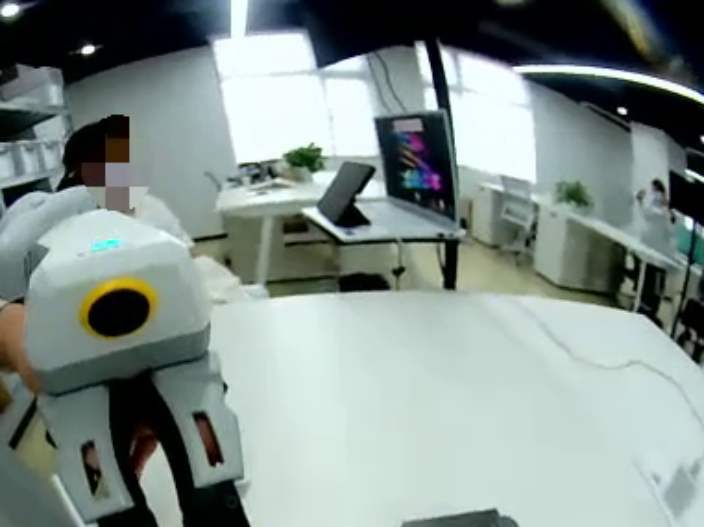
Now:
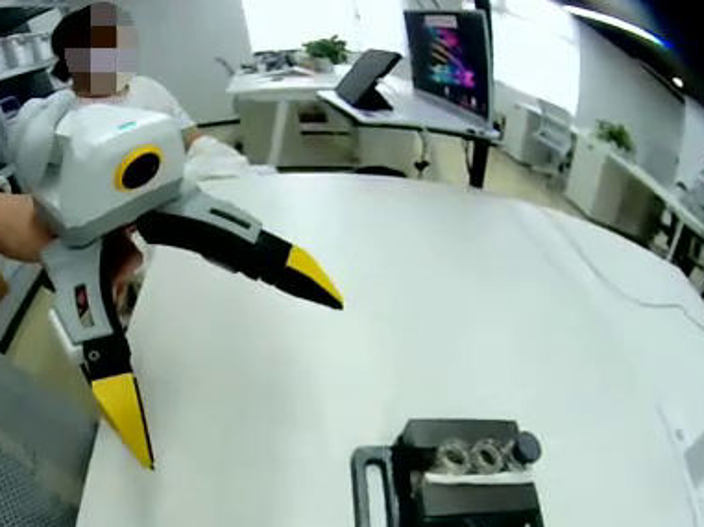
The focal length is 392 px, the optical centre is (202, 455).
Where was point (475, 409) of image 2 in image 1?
[459, 502]
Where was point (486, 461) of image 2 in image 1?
out of view
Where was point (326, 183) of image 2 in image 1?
[314, 309]
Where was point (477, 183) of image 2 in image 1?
[451, 285]
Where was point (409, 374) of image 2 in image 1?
[401, 482]
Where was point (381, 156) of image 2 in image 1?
[360, 264]
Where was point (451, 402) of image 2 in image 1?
[440, 501]
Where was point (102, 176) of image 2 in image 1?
moved
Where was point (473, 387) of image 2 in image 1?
[458, 484]
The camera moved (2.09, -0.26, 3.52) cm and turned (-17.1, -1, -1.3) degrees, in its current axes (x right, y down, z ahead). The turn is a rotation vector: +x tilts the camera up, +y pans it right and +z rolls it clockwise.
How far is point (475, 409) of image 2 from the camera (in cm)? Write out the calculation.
In image 1: (459, 502)
Lens distortion: too large to triangulate
Estimated depth ≈ 24.3 cm
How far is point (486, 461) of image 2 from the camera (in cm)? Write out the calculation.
In image 1: out of view, so can't triangulate
Estimated depth ≈ 17.6 cm
